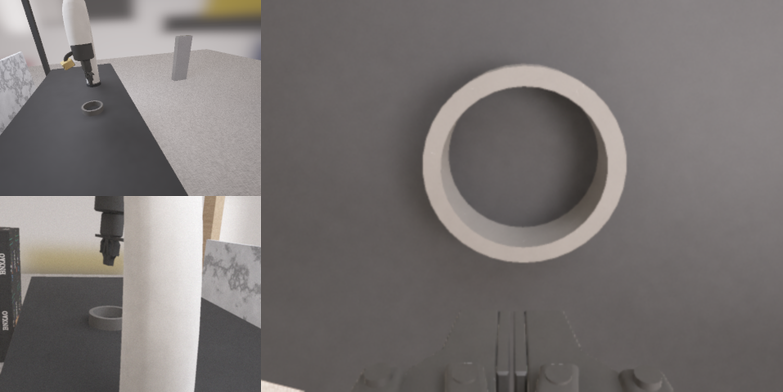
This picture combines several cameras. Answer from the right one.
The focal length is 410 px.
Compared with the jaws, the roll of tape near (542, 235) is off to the right.
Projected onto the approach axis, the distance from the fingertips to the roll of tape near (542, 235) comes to 0.113 m.
